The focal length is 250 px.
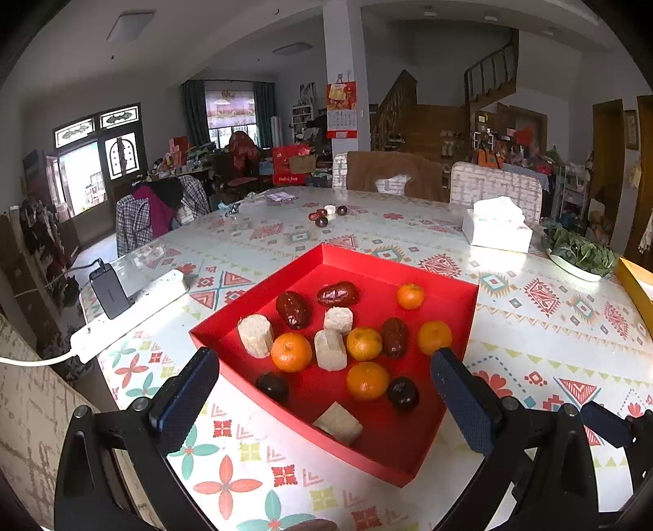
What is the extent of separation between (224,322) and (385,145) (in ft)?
12.696

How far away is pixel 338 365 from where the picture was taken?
21.0 cm

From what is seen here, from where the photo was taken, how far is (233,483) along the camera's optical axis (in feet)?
0.418

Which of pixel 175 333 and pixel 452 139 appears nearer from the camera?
pixel 175 333

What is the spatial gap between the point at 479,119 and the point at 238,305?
313.2 cm

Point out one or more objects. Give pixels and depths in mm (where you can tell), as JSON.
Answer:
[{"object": "worktop", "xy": [530, 326], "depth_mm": 234}, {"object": "red tray", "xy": [469, 311]}, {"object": "white power strip", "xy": [131, 315], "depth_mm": 271}]

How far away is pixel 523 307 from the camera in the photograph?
0.872 ft

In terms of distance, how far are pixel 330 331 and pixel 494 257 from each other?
0.354 meters

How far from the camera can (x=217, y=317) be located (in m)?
0.248

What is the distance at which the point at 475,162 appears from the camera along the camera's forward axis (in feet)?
6.720

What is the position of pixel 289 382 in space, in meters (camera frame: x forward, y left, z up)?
(0.209, 0.032, -0.095)

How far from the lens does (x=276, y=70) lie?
4.862 metres

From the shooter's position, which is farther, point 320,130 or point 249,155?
point 249,155

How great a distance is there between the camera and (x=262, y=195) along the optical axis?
861mm

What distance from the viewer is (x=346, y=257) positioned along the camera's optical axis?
35.8 cm

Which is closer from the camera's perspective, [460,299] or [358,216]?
[460,299]

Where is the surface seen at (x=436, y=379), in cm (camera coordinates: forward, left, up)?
(9.5, -4.8, -4.5)

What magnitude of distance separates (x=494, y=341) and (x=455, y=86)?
488.7cm
